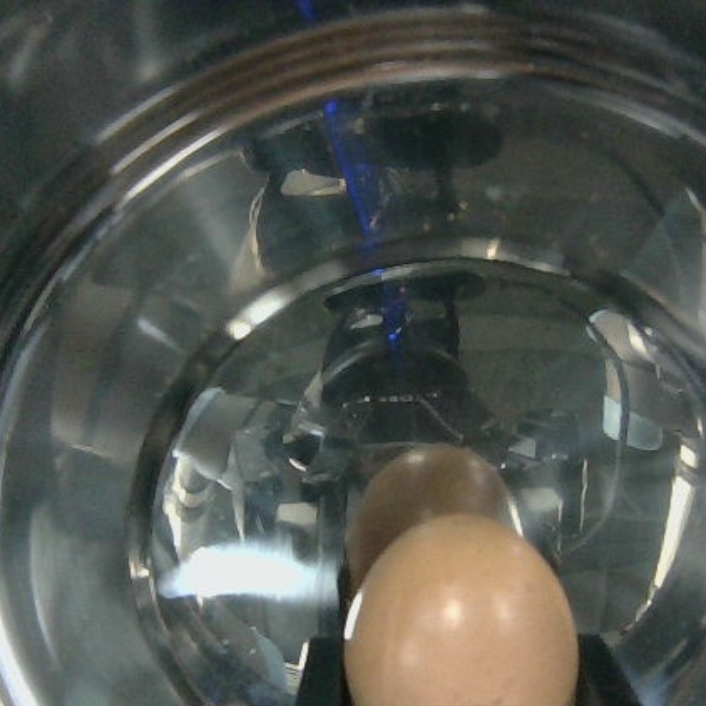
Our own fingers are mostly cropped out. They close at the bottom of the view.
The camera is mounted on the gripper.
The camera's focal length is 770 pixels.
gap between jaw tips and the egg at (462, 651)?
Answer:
53 millimeters
